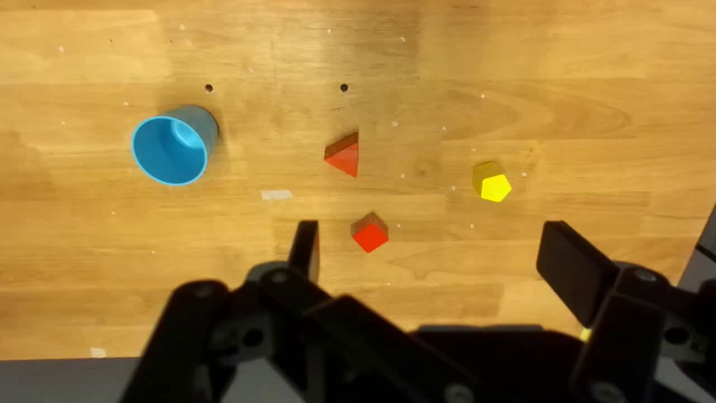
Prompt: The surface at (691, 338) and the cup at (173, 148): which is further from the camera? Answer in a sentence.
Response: It would be the cup at (173, 148).

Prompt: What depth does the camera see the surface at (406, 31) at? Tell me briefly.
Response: Somewhere near 482 mm.

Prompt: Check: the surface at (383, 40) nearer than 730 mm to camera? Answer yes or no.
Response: yes

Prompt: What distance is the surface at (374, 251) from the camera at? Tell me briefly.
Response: Approximately 624 mm.

